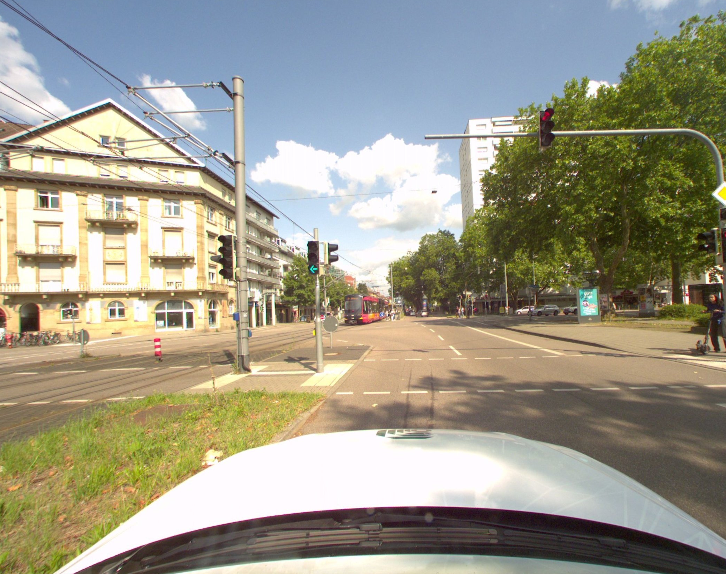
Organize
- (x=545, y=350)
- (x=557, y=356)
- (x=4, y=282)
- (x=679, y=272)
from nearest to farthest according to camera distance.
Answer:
(x=557, y=356) < (x=545, y=350) < (x=679, y=272) < (x=4, y=282)

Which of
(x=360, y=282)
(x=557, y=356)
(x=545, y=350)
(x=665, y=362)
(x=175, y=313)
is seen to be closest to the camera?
(x=665, y=362)

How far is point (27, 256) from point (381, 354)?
39857 mm

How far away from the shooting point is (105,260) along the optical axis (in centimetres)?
3760

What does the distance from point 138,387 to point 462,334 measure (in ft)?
54.1

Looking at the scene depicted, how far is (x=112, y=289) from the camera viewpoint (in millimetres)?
37409

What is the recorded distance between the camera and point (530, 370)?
756 cm

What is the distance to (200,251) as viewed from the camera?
40.0m

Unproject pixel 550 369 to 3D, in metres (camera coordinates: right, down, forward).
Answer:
(4.46, 1.93, 7.50)

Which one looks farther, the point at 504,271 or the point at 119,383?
the point at 504,271

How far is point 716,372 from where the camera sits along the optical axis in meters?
6.28

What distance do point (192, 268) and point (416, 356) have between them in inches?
1409

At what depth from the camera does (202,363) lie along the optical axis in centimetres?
1170

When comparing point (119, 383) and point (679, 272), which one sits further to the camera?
point (679, 272)

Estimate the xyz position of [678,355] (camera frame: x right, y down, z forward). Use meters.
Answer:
(8.70, 1.84, 8.36)

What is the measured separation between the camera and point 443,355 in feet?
34.7

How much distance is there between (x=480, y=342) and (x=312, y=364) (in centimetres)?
834

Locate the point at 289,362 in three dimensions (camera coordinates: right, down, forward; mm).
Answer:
(-2142, 2245, 10385)

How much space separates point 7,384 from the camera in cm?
971

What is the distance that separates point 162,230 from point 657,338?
43279mm

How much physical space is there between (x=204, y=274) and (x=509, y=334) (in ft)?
112

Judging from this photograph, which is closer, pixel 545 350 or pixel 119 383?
pixel 119 383

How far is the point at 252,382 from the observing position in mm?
7551
